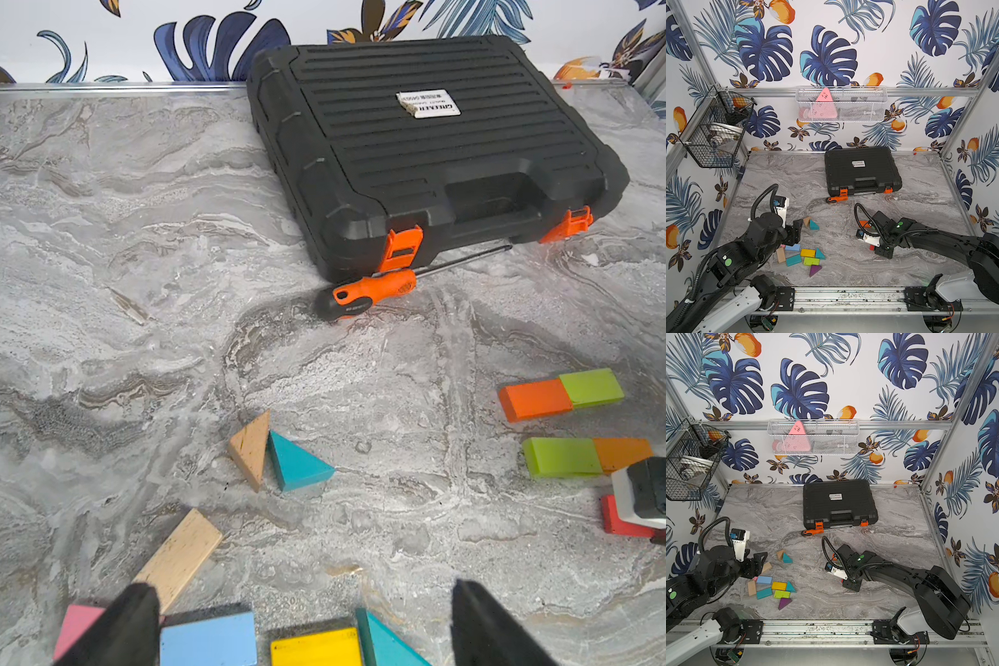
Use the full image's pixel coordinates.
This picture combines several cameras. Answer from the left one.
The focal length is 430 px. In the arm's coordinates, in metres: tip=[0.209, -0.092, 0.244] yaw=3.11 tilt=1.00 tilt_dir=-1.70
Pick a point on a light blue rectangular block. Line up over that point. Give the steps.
Light blue rectangular block: pixel (206, 648)
Going straight down, the gripper lands at: (257, 621)
Error right in the picture ≈ -0.032 m
Error up in the picture ≈ -0.014 m
Picture right, in the arm's axes = (cos(yaw), sin(yaw)) = (cos(3.11), sin(3.11)) = (-1.000, 0.032)
Picture up, in the arm's axes = (-sin(yaw), cos(yaw)) = (-0.032, -1.000)
Move = error right * picture right + error up * picture up = -0.032 * (-1.000, 0.032) + (-0.014) * (-0.032, -1.000) = (0.032, 0.013) m
Goal = tip + move = (0.209, -0.092) + (0.032, 0.013) = (0.241, -0.079) m
Length of the move = sqrt(0.032^2 + 0.013^2) = 0.035 m
Already lined up (within 0.02 m)? 0.035 >= 0.02, so no
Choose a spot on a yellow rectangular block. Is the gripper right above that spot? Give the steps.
Yellow rectangular block: pixel (317, 659)
Going straight down, the gripper lands at: (257, 621)
Error right in the picture ≈ 0.041 m
Error up in the picture ≈ -0.021 m
Picture right, in the arm's axes = (cos(yaw), sin(yaw)) = (cos(3.11), sin(3.11)) = (-1.000, 0.032)
Picture up, in the arm's axes = (-sin(yaw), cos(yaw)) = (-0.032, -1.000)
Move = error right * picture right + error up * picture up = 0.041 * (-1.000, 0.032) + (-0.021) * (-0.032, -1.000) = (-0.040, 0.022) m
Goal = tip + move = (0.209, -0.092) + (-0.040, 0.022) = (0.169, -0.070) m
Length of the move = sqrt((-0.040)^2 + 0.022^2) = 0.046 m
Lined up (within 0.02 m)? 0.046 >= 0.02, so no
